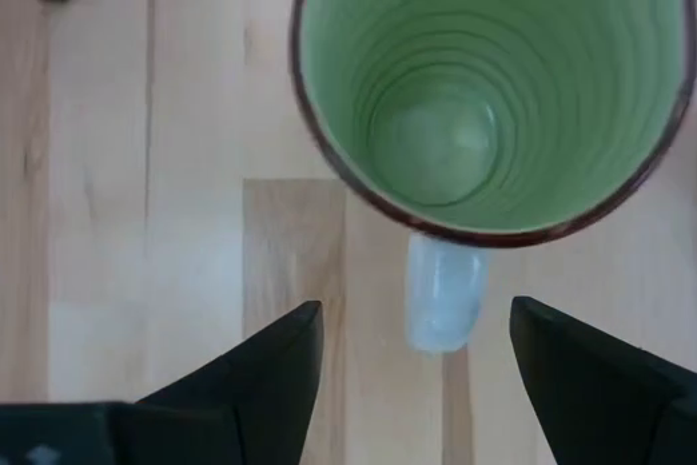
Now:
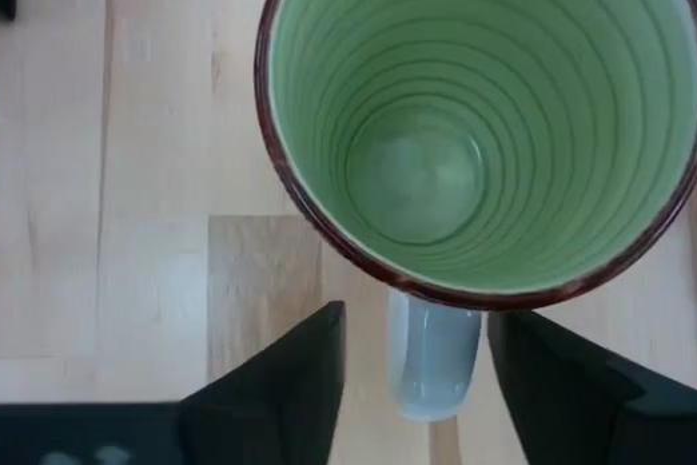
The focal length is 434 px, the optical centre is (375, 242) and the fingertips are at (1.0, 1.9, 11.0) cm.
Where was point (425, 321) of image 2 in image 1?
[437, 261]
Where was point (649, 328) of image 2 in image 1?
[654, 288]
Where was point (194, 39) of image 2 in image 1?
[228, 15]
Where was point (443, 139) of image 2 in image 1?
[462, 107]
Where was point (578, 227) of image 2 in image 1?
[571, 183]
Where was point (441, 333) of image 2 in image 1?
[451, 271]
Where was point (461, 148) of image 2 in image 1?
[477, 114]
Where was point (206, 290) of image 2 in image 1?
[241, 248]
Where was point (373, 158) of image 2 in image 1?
[396, 124]
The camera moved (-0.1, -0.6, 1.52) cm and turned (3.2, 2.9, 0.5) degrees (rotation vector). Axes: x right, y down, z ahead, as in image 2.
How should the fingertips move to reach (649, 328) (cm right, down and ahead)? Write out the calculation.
In image 1: (654, 288)
Lens distortion: small
Corrected for the turn = (654, 288) rotated by (-3.2, -2.9, -0.5) degrees = (626, 309)
Disparity in x = 626 - 649 = -23 px
Pixels from centre = 626 - 375 = 251 px
Depth = (focal length · move right - pixels from centre · move ahead) / disparity = (434 · (-0.1) - 251 · 1.52) / (-23) = (-43.4 - 381.52) / (-23) = -424.92 / (-23) = 18.5 cm
Right of the camera = (x - centre x) · depth / focal length = (649 - 375) · 18.5 / 434 = 11.7 cm
Down from the camera = (y - centre y) · depth / focal length = (328 - 242) · 18.5 / 434 = 3.7 cm
From the fingertips = (right, down, depth) - fingertips = (11.7, 3.7, 18.5) - (1.0, 1.9, 11.0) = (10.7, 1.8, 7.5) cm
Between the fingers? no
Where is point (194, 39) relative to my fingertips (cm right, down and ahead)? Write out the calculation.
In image 1: (228, 15)
Lens distortion: small
Corrected for the turn = (228, 15) rotated by (-3.2, -2.9, -0.5) degrees = (206, 43)
Disparity in x = 206 - 194 = 12 px
Pixels from centre = 206 - 375 = -169 px
Depth = (focal length · move right - pixels from centre · move ahead) / disparity = (434 · (-0.1) - (-169) · 1.52) / 12 = (-43.4 - (-256.88)) / 12 = 213.48 / 12 = 17.8 cm
Right of the camera = (x - centre x) · depth / focal length = (194 - 375) · 17.8 / 434 = -7.4 cm
Down from the camera = (y - centre y) · depth / focal length = (39 - 242) · 17.8 / 434 = -8.3 cm
From the fingertips = (right, down, depth) - fingertips = (-7.4, -8.3, 17.8) - (1.0, 1.9, 11.0) = (-8.4, -10.2, 6.8) cm
Between the fingers? no
